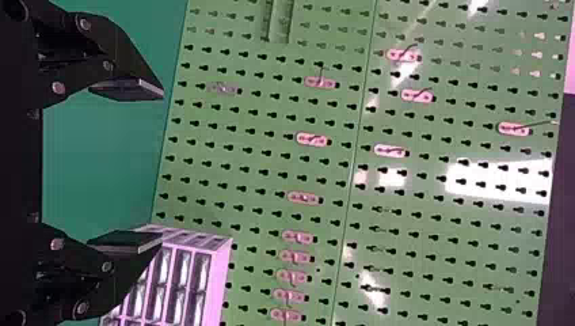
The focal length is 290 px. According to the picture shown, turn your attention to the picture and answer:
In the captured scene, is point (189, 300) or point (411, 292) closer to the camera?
point (189, 300)

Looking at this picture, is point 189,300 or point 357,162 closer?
point 189,300

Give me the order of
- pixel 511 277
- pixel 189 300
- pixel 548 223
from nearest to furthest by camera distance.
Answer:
pixel 189 300
pixel 511 277
pixel 548 223

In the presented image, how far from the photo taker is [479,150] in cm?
73.3

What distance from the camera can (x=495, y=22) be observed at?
0.745m

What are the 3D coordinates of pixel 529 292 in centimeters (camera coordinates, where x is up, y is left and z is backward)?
(-32.4, -61.6, -73.7)

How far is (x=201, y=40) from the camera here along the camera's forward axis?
772 mm

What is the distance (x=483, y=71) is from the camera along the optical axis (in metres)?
0.741

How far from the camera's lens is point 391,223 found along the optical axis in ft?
2.410

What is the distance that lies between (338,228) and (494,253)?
0.391 metres

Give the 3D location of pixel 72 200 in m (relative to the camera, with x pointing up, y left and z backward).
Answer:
(-0.059, 0.357, -0.484)

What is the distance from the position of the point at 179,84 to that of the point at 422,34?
25.51 inches

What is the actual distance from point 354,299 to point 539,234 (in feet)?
1.611

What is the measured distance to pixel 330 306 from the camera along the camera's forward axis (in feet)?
2.399

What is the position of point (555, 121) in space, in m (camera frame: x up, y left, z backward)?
(0.109, -0.672, -0.726)

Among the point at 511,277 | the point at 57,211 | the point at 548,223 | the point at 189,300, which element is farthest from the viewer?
the point at 548,223

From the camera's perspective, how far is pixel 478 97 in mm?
739

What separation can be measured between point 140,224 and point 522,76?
102.6 cm

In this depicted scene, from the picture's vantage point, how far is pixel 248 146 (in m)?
0.755

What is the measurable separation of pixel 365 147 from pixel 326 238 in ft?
0.843

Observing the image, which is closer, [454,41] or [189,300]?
[189,300]

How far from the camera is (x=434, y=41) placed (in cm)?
75.3

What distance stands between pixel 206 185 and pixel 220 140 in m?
0.128
